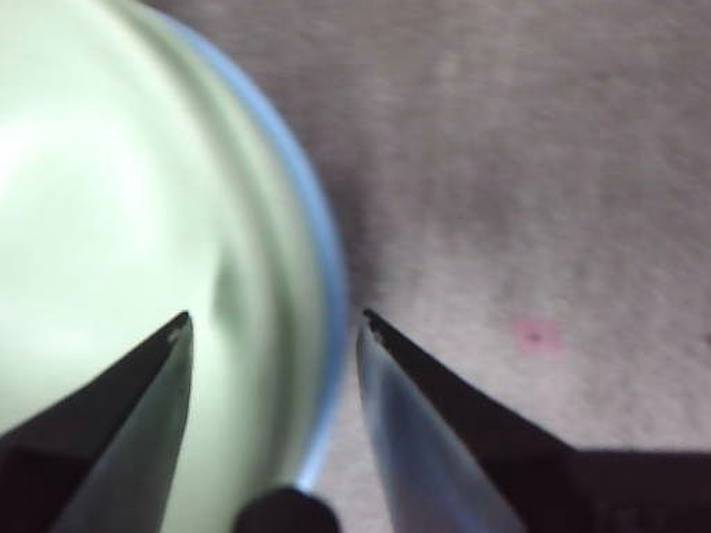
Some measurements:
Q1. Ignoring left-right and up-down, how far ahead of the fingers along the gripper's pointing direction is the top green bowl @ (2, 196)? (Unit: metres)
A1. 0.053 m

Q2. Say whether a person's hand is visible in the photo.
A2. No, none is visible.

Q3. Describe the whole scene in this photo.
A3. A blurry close-up shows a pale green, rounded dish with a blue rim visible along its outer edge, sitting on a grayish-brown surface. Two dark gripper fingers reach in from the bottom, one on each side of the dish's edge. A small pink spot marks the surface on the right.

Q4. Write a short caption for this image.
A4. Gripper straddling a dish's edge

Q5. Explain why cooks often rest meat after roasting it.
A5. Resting lets the juices settle so that less liquid runs out when the meat is cut.

